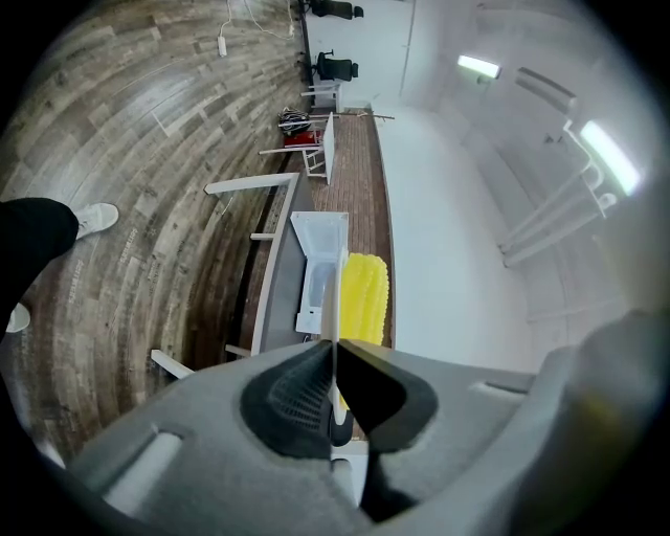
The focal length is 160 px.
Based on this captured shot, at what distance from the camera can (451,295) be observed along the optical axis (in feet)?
3.83

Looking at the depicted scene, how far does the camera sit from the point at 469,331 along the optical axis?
1056 mm

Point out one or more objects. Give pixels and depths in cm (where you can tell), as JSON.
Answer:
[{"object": "corn", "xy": [364, 297], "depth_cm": 13.4}, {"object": "plate", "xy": [331, 305]}]

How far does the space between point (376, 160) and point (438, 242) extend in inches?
55.32

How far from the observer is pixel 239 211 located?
1285 mm

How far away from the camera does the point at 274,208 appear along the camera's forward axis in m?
1.70

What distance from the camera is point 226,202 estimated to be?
110.5 centimetres

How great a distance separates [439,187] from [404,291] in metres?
1.36

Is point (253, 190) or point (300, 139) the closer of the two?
point (253, 190)

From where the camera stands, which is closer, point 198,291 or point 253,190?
point 198,291

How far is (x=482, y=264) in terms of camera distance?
123.6 centimetres

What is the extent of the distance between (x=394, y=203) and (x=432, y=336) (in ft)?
4.20

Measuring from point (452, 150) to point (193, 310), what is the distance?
3723mm

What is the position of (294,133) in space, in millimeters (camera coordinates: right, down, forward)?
(-579, -1901, 1839)

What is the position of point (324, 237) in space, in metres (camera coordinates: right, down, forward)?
(-0.053, -0.136, 0.742)

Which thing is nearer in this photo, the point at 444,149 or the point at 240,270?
the point at 240,270

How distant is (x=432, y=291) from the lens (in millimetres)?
1192

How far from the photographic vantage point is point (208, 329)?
3.219 ft
